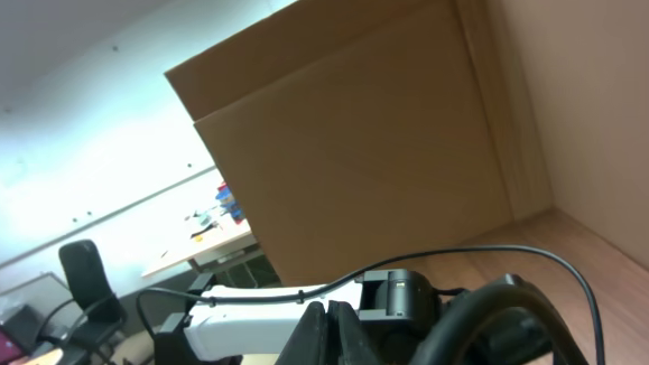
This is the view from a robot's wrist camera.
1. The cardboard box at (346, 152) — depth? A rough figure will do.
3ft
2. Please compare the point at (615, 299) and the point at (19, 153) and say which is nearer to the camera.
The point at (615, 299)
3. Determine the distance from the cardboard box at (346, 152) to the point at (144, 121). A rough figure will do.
6ft
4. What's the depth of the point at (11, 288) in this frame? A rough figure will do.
9ft
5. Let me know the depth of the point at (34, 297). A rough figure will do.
9ft
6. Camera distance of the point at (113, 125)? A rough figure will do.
8ft
